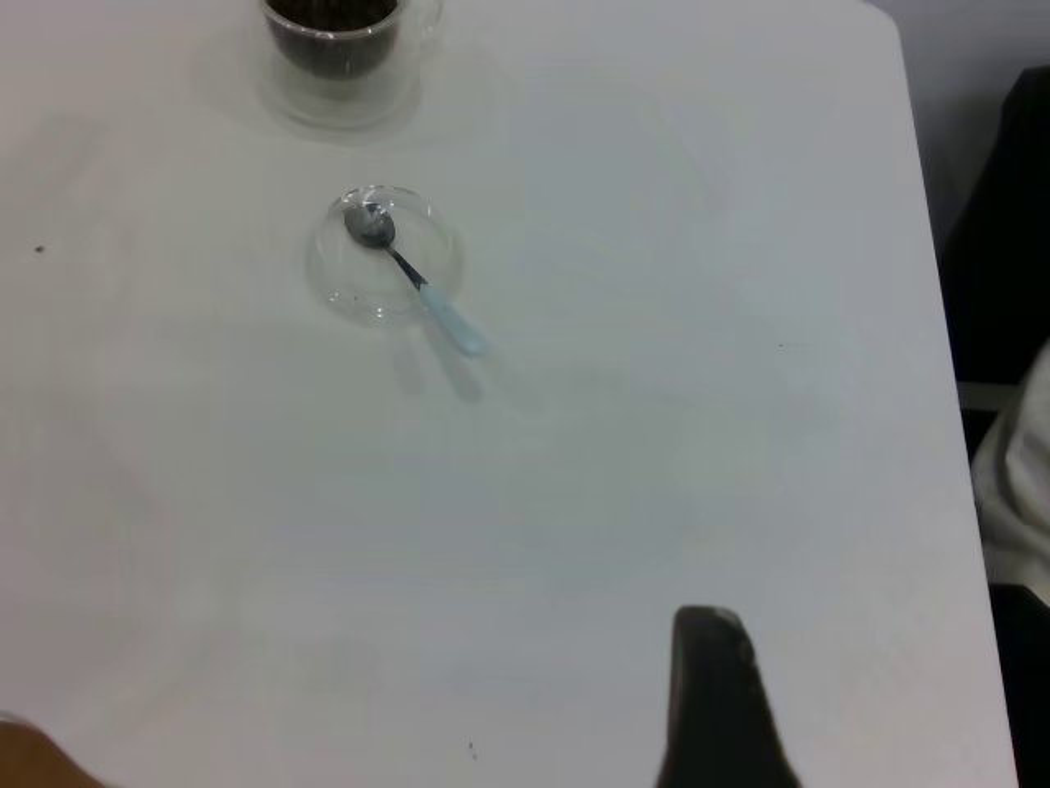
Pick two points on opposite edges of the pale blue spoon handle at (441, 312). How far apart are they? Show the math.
Actual span ≈ 5.1 cm
Opposite edges: (420, 289), (480, 354)
Span in the image = √((480 - 420)² + (354 - 289)²) = 88 px
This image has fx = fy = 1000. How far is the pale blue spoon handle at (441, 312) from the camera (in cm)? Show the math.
Distance from the camera = focal length × actual span / span in the image = 1000 × 5.1 / 88 = 58.0 cm
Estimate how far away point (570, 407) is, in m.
0.530
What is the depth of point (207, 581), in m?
0.461
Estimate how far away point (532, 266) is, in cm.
57.4
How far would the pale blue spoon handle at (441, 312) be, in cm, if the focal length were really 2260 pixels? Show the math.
Distance from the camera = focal length × actual span / span in the image = 2260 × 5.1 / 88 = 131.0 cm
